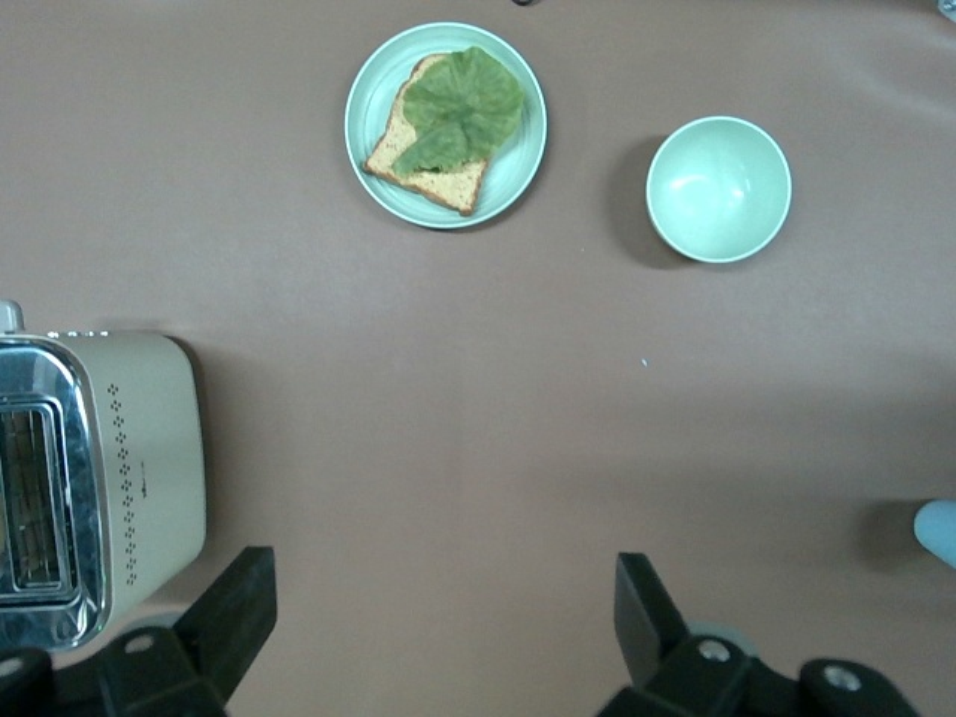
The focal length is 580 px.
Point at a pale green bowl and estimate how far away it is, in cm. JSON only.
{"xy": [717, 190], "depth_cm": 57.9}
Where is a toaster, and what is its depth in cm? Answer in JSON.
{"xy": [90, 478], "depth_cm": 44.3}
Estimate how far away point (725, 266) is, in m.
0.60
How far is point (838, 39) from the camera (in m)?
0.58
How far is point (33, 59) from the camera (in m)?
0.59
